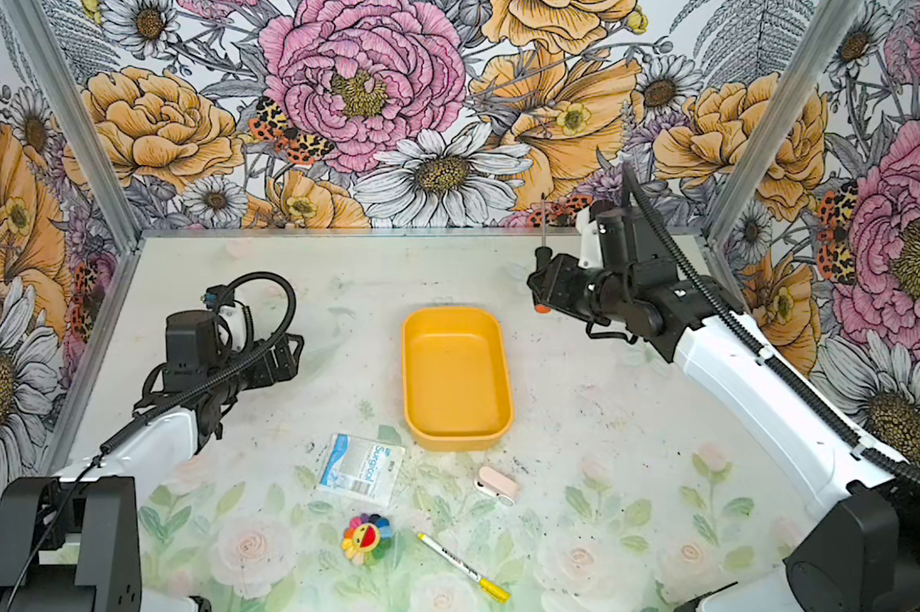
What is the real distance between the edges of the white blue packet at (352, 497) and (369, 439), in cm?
8.7
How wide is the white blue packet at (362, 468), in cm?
10.9
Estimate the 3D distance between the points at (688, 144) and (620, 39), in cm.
27.5
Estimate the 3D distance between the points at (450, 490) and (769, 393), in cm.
51.0
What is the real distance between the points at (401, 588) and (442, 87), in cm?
77.2
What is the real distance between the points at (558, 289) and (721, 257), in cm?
71.2
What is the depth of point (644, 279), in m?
0.63
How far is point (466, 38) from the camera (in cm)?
97.3
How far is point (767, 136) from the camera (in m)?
1.08
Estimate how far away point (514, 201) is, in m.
1.22
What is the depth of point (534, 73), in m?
1.02
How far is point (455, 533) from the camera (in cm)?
86.3
